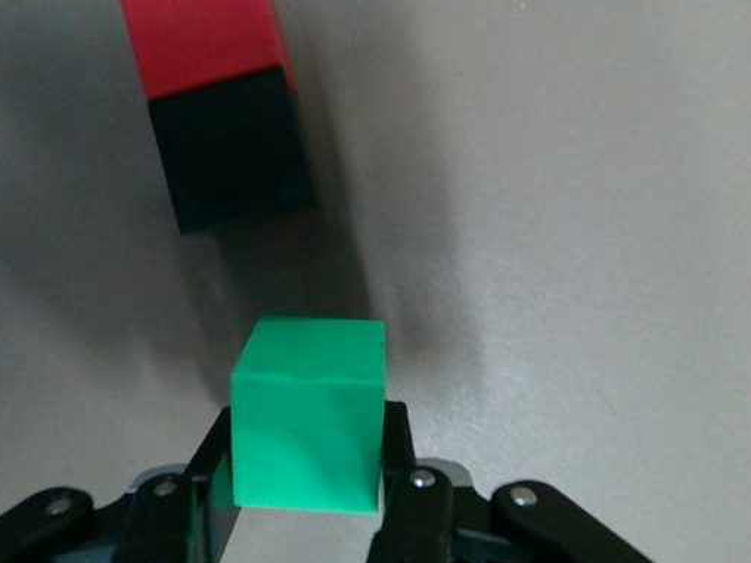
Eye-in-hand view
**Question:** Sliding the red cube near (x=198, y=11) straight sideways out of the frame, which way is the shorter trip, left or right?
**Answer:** left

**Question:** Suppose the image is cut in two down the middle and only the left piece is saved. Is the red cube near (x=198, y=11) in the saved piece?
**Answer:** yes

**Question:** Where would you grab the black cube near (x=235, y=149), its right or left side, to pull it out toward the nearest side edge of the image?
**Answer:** left

